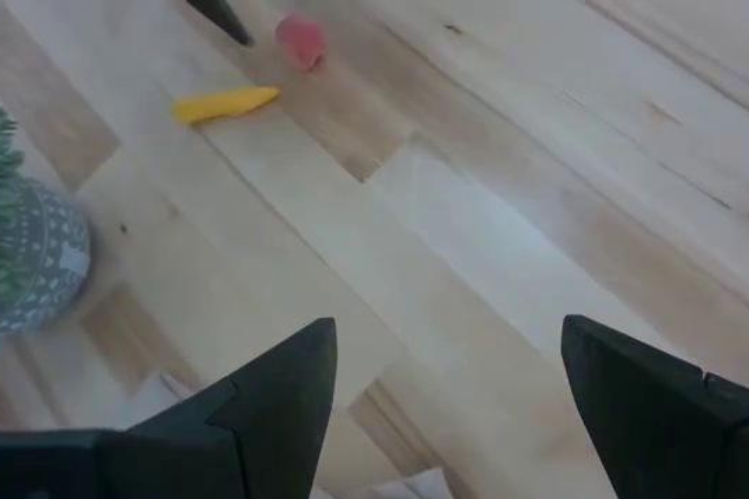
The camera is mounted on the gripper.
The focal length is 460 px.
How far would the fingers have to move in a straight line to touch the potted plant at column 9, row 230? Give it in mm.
I estimate 227 mm.

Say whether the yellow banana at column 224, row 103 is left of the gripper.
Yes

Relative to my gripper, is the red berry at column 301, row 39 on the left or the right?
Pretty sure it's left.

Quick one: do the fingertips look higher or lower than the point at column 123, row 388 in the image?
In the image, the fingertips appear higher than the point at column 123, row 388.

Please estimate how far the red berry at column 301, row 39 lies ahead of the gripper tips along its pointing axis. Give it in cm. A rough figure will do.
19 cm from the fingertips.

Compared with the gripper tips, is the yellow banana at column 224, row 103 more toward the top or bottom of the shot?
The yellow banana at column 224, row 103 is nearer the top of the shot than the gripper tips.

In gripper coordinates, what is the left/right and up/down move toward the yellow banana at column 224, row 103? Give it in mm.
It's 122 mm to the left and 46 mm up in the gripper's frame.

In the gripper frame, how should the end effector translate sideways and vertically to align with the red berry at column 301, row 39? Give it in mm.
To line the gripper up with the red berry at column 301, row 39 in its own frame, it should move 72 mm to the left and 80 mm up.

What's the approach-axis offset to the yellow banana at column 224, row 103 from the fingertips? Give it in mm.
Roughly 192 mm ahead of the tips.

